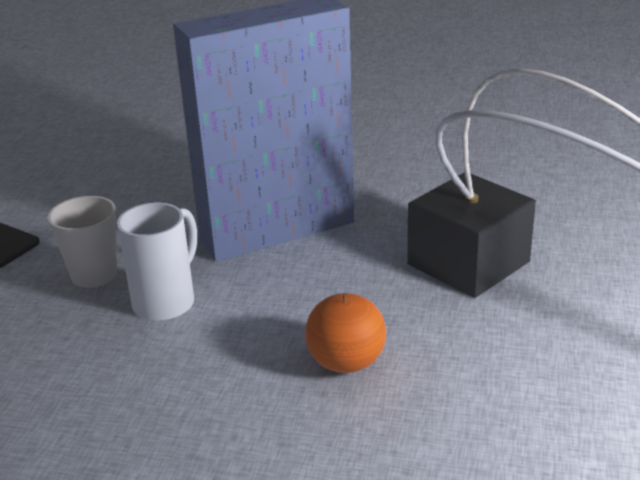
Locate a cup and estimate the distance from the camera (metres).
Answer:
(89, 243), 1.063 metres

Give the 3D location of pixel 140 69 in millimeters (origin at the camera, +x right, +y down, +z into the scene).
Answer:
(-318, -302, 1678)

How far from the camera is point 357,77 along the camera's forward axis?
63.29 inches

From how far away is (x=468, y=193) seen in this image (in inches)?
41.72

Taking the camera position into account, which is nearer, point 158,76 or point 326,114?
point 326,114

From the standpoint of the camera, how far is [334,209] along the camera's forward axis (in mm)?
1180

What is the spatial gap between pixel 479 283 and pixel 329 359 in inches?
8.62

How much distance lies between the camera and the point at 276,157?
3.629 ft

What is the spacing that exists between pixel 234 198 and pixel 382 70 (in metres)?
0.613

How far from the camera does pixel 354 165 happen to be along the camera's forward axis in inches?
52.60

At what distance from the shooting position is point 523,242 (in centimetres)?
108.1

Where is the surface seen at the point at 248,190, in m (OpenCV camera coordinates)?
(-0.084, -0.058, 1.111)

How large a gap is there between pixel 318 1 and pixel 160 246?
334 mm

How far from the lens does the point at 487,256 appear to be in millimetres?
1037

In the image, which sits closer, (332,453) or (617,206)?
(332,453)

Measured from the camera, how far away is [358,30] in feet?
5.917

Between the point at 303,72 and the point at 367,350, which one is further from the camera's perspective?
the point at 303,72

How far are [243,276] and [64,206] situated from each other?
22.3 centimetres
